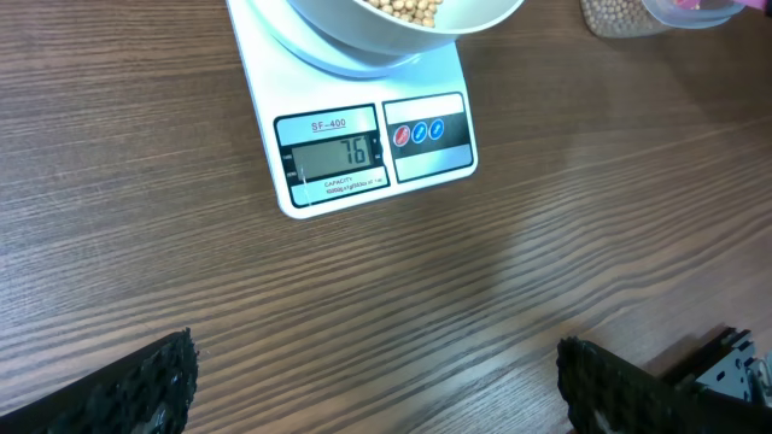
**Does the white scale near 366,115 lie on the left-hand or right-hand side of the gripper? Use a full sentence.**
Measured against the claw, the white scale near 366,115 lies left.

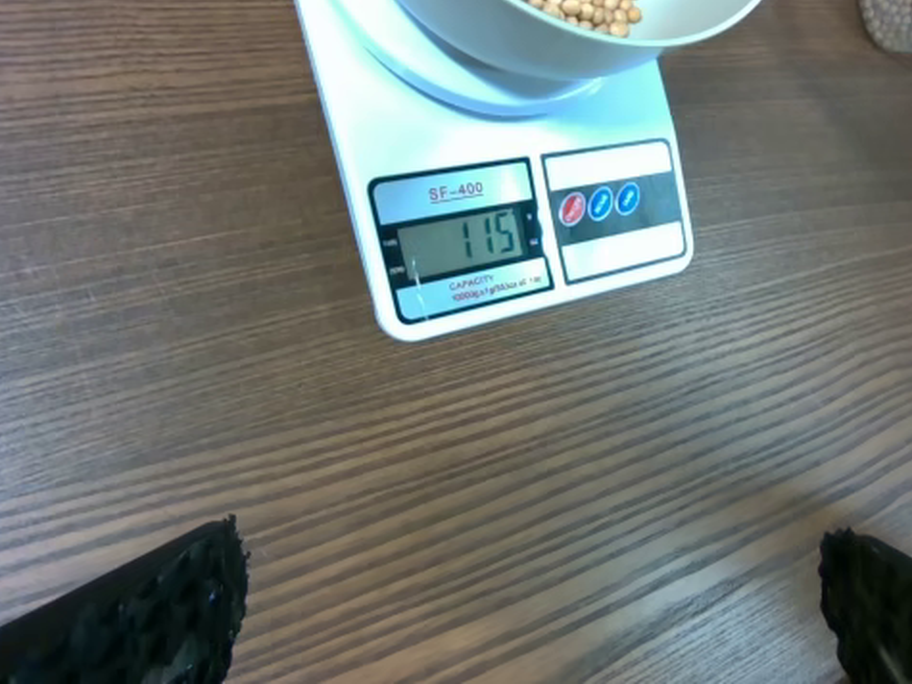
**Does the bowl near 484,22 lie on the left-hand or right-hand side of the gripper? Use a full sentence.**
Measured against the claw, the bowl near 484,22 lies left.

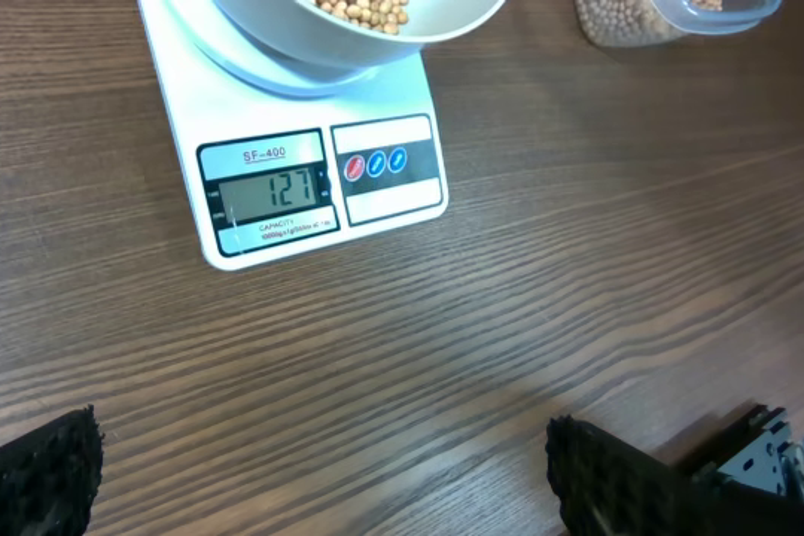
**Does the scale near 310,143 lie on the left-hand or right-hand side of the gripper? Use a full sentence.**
Measured against the claw, the scale near 310,143 lies left.

